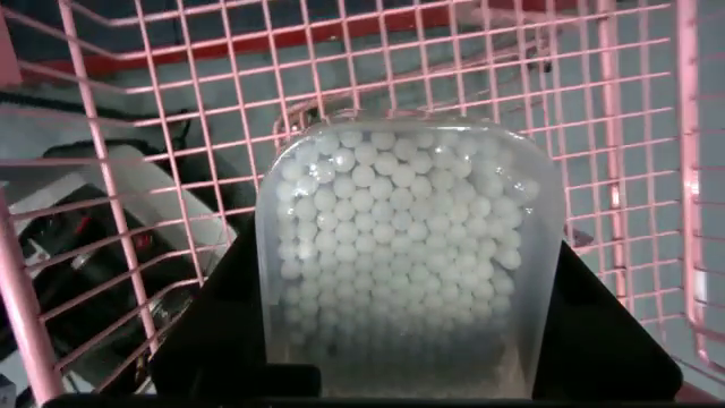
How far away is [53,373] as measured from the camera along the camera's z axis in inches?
5.76

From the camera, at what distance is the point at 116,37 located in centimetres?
71.0

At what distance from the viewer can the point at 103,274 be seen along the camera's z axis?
66.2cm

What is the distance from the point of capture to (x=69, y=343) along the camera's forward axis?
0.607 metres

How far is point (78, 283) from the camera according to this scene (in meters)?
0.660
